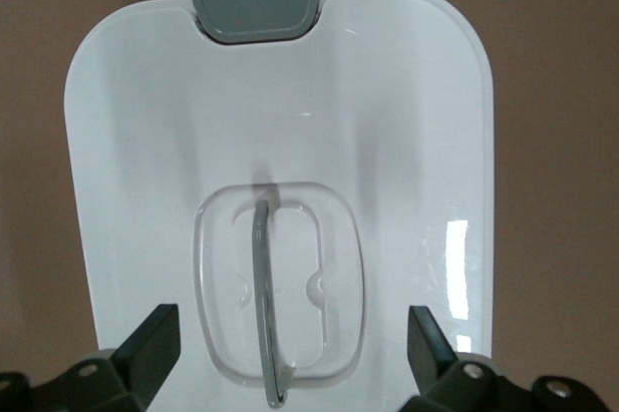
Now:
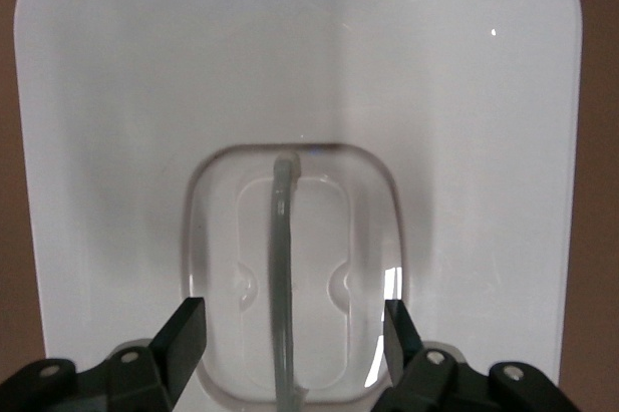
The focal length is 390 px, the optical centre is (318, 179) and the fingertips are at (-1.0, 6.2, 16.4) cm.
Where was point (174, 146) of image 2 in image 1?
[184, 188]
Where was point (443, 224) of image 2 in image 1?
[391, 240]
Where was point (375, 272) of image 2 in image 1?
[342, 278]
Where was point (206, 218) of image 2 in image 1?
[210, 240]
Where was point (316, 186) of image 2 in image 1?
[292, 214]
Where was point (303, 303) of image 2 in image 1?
[286, 303]
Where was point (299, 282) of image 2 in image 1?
[281, 287]
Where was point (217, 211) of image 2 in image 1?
[218, 234]
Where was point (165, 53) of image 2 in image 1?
[173, 120]
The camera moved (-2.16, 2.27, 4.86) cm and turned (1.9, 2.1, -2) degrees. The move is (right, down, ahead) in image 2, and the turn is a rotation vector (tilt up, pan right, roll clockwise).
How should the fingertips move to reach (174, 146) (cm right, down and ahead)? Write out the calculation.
Same point in image 1: (184, 188)
Lens distortion: small
Corrected for the turn = (184, 188) rotated by (-1.9, -2.1, 2) degrees = (167, 196)
Shift in y = 196 - 146 = 50 px
Pixels from centre = 196 - 179 = 17 px
Depth = (focal length * move down - pixels from centre * move ahead) / shift = (390 * 2.27 - 17 * 4.86) / 50 = (885.3 - 82.62) / 50 = 802.68 / 50 = 16.1 cm
Right of the camera = (x - centre x) * depth / focal length = (174 - 318) * 16.1 / 390 = -5.9 cm
Down from the camera = (y - centre y) * depth / focal length = (146 - 179) * 16.1 / 390 = -1.4 cm
From the fingertips = (right, down, depth) - fingertips = (-5.9, -1.4, 16.1) - (-1.0, 6.2, 16.4) = (-4.9, -7.6, -0.3) cm
Between the fingers? no
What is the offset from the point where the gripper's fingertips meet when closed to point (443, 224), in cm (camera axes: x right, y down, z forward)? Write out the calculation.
Same point in image 1: (391, 240)
Lens distortion: small
Corrected for the turn = (391, 240) rotated by (-1.9, -2.1, 2) degrees = (374, 255)
Shift in x = 374 - 443 = -69 px
Pixels from centre = 374 - 318 = 56 px
Depth = (focal length * move right - pixels from centre * move ahead) / shift = (390 * (-2.16) - 56 * 4.86) / (-69) = (-842.4 - 272.16) / (-69) = -1114.56 / (-69) = 16.2 cm
Right of the camera = (x - centre x) * depth / focal length = (443 - 318) * 16.2 / 390 = 5.2 cm
Down from the camera = (y - centre y) * depth / focal length = (224 - 179) * 16.2 / 390 = 1.9 cm
From the fingertips = (right, down, depth) - fingertips = (5.2, 1.9, 16.2) - (-1.0, 6.2, 16.4) = (6.2, -4.3, -0.2) cm
Between the fingers? no
